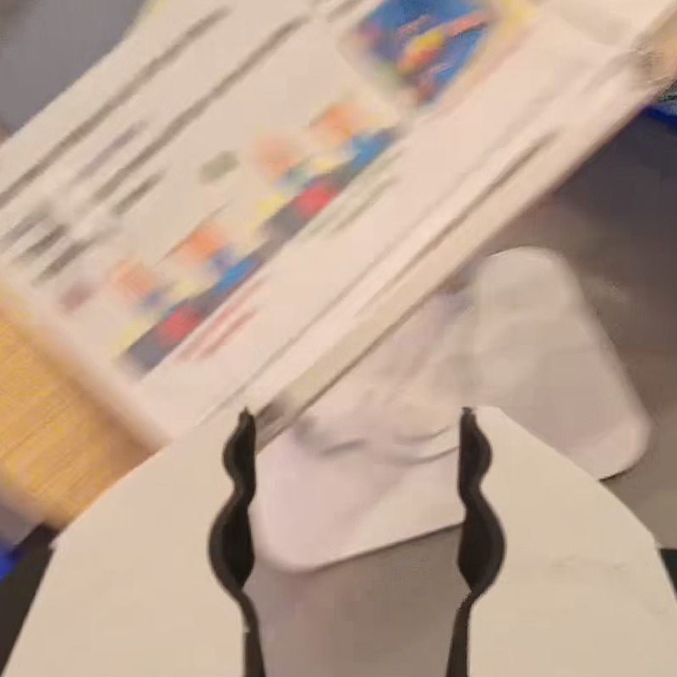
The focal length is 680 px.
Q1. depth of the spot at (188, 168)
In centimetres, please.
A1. Approximately 23.4 cm

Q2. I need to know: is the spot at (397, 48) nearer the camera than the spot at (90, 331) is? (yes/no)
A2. No

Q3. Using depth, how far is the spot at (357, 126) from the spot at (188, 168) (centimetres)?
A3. Approximately 5.9 cm

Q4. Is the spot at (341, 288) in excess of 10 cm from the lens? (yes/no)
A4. Yes

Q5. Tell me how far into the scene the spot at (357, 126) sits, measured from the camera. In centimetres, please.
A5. Approximately 25.0 cm

